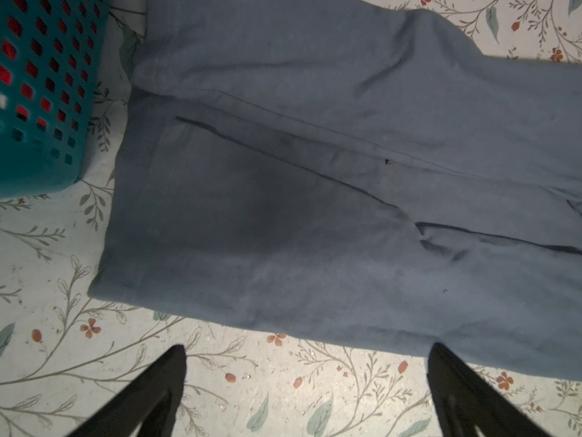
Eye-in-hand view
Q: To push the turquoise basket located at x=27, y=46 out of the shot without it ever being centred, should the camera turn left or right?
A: right
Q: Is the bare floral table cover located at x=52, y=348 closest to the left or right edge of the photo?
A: left
